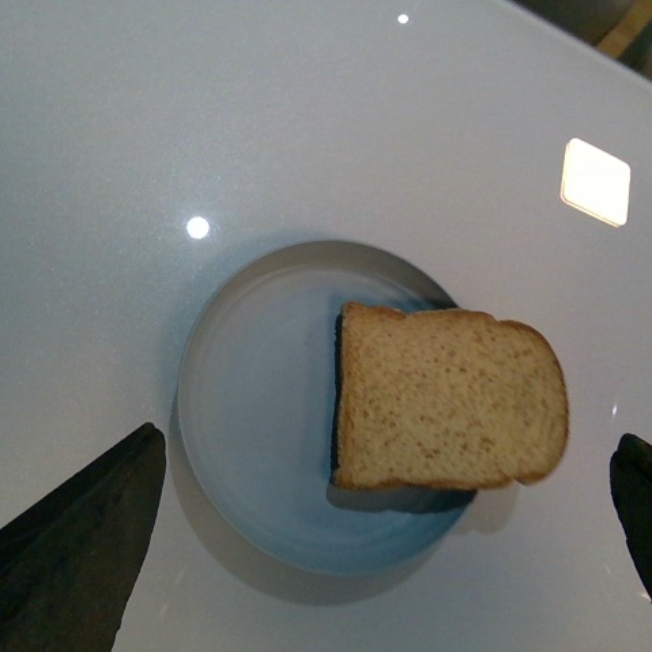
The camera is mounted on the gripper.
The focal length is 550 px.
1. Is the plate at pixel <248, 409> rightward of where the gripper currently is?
no
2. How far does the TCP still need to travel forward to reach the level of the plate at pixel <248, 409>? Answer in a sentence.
Along where the gripper points, the separation between its tips and the plate at pixel <248, 409> is 17.5 cm.
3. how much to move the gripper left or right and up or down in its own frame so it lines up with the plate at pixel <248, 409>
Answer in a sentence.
The sideways and vertical offset from the gripper's axis to the plate at pixel <248, 409> is 5.9 cm left and 12.8 cm down.
